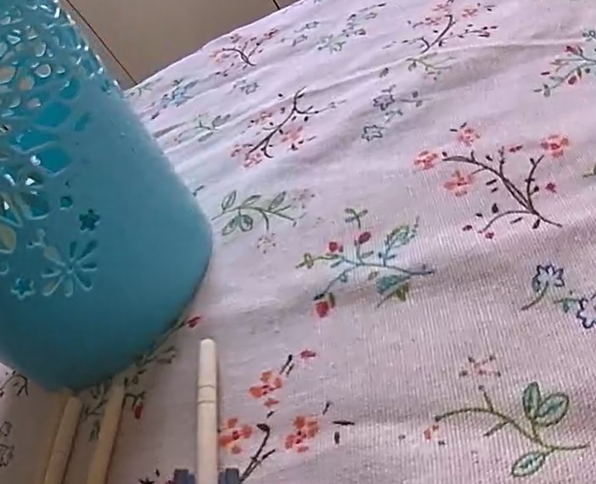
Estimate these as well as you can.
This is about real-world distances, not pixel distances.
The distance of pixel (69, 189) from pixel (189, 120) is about 6 inches.
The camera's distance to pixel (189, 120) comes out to 11 inches.
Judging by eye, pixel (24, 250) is 5 inches from the camera.
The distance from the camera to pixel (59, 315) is 6 inches.
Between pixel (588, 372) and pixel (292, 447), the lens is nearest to pixel (588, 372).
